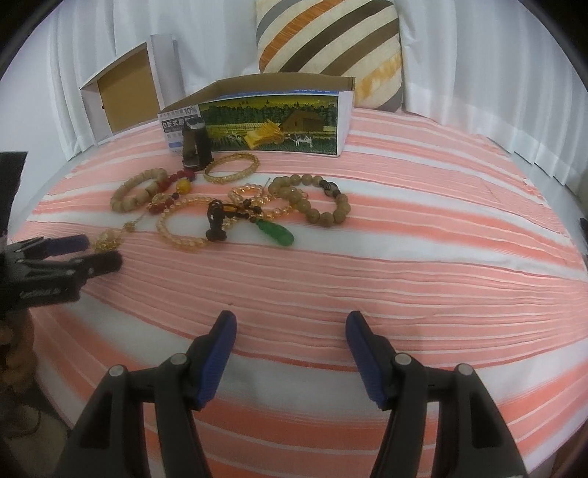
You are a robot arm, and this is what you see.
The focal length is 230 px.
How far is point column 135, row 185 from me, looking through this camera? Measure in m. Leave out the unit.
0.251
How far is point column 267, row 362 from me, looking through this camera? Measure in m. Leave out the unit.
0.107
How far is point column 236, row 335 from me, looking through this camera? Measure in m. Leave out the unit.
0.118
